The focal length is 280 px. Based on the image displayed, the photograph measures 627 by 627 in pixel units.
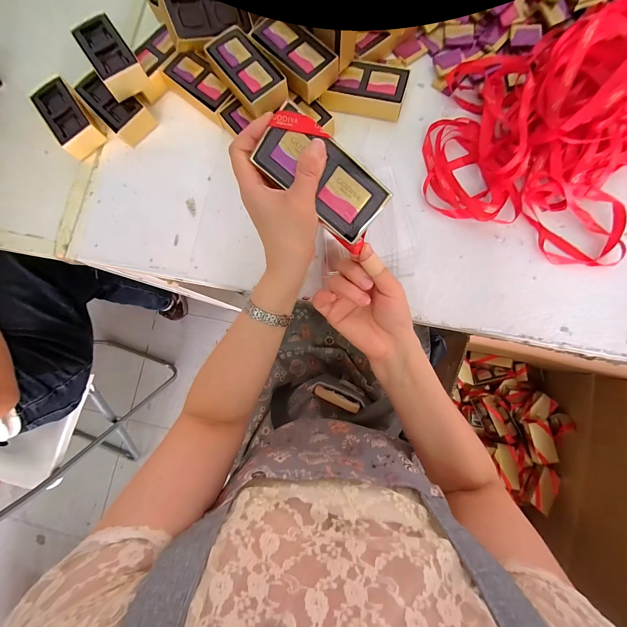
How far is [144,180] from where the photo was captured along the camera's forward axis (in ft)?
1.410

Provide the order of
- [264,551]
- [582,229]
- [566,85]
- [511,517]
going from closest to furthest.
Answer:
1. [264,551]
2. [511,517]
3. [566,85]
4. [582,229]

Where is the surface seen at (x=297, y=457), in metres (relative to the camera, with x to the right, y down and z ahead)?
(-0.016, 0.144, 0.281)

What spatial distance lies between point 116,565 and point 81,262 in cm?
41.5

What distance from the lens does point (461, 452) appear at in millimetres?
303

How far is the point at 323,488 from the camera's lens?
248mm

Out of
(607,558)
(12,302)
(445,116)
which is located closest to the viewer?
(445,116)

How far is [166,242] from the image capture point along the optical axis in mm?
405

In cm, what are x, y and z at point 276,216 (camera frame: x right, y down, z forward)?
(-3.2, -8.4, 24.3)

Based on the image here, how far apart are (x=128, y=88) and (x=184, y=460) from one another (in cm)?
50.4

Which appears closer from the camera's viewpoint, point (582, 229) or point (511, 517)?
point (511, 517)

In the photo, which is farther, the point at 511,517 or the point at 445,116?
the point at 445,116

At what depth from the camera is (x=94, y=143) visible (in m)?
0.429

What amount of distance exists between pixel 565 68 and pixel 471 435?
1.426 ft

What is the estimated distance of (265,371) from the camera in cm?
31.6

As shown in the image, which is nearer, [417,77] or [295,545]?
[295,545]

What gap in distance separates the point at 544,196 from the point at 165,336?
128.4 cm

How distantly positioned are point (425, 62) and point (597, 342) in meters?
0.447

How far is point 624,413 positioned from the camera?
2.289 feet

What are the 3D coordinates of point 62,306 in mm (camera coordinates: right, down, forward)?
(-552, -16, 617)

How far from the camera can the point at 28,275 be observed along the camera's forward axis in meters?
0.562

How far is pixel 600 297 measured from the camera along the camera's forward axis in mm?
349

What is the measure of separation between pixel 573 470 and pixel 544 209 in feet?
2.739
